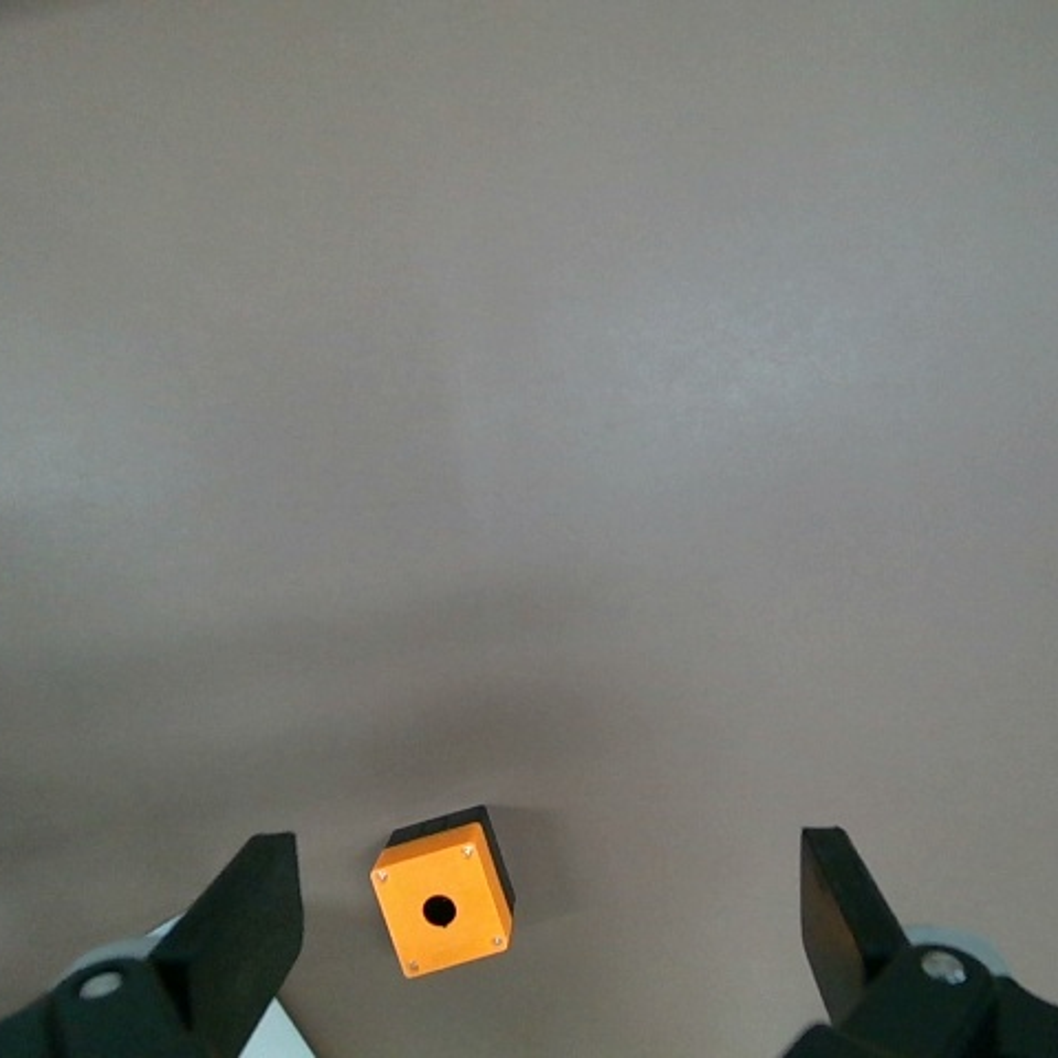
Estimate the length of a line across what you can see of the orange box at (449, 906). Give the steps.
Actual size: about 9.6 cm
Edge pixels: (421, 822), (467, 960)
Size in pixels = sqrt((467 - 421)^2 + (960 - 822)^2) = 145 px
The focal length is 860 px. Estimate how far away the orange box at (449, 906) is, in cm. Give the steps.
Depth = focal length * actual size / size in pixels = 860 * 9.6 / 145 = 56.9 cm
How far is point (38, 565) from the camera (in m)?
0.592
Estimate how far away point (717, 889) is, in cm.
62.3
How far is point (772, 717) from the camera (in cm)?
61.2
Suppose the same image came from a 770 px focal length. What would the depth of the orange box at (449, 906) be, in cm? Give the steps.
Depth = focal length * actual size / size in pixels = 770 * 9.6 / 145 = 51.0 cm
